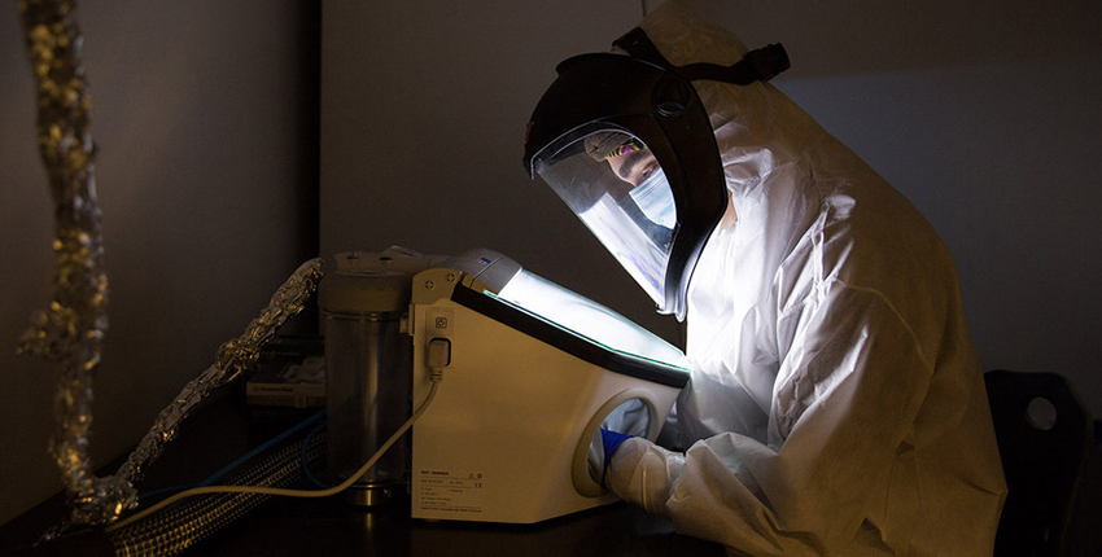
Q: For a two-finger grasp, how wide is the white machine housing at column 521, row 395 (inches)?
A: 11.5
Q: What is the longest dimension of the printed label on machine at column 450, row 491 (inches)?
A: 2.7
